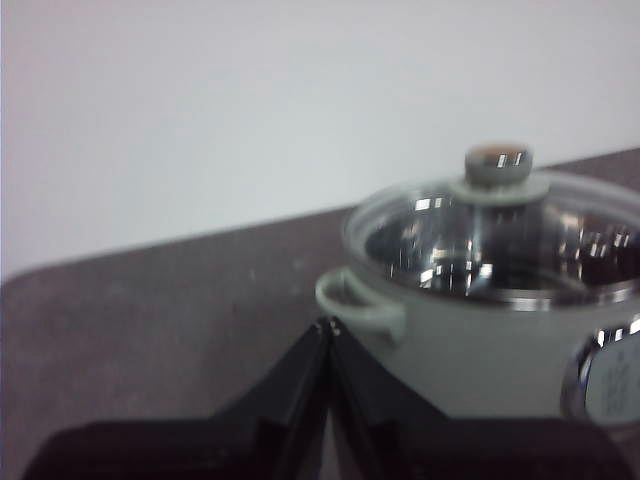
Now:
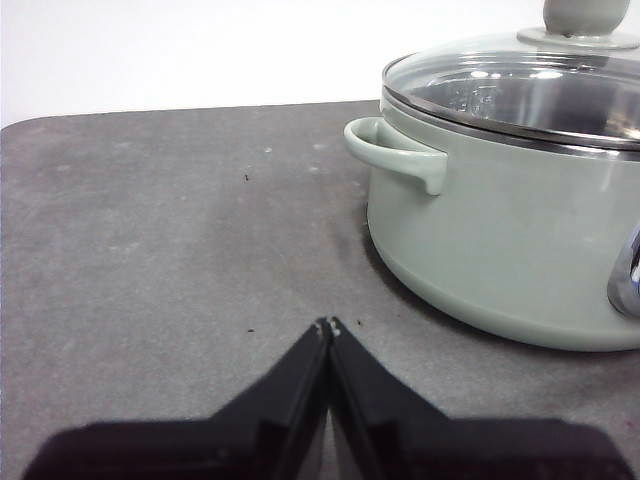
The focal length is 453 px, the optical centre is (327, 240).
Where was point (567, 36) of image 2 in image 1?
[488, 187]
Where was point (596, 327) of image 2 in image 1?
hidden
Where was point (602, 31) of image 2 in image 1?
[517, 182]
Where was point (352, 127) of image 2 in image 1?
[322, 287]
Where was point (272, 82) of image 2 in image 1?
[250, 205]
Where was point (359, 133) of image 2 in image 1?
[328, 291]
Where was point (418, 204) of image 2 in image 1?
[387, 348]
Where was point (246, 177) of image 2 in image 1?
[233, 308]
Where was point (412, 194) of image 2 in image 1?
[381, 339]
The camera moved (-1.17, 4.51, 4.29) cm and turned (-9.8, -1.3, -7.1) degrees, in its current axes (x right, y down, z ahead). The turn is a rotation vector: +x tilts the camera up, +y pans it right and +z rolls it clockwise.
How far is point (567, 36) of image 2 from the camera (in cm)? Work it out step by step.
Same point in image 1: (488, 187)
Lens distortion: small
With the camera's turn undone = (488, 187) rotated by (9.8, 1.3, 7.1) degrees = (515, 128)
Parallax in y = 128 - 36 = 92 px
Pixels from centre = 128 - 240 = -112 px
Depth = (focal length * move down - pixels from centre * move ahead) / parallax = (453 * 4.51 - (-112) * 4.29) / 92 = (2043.03 - (-480.48)) / 92 = 2523.51 / 92 = 27.4 cm
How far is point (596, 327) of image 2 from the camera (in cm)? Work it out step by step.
Same point in image 1: hidden, so can't triangulate
Estimated depth ~ 24.5 cm
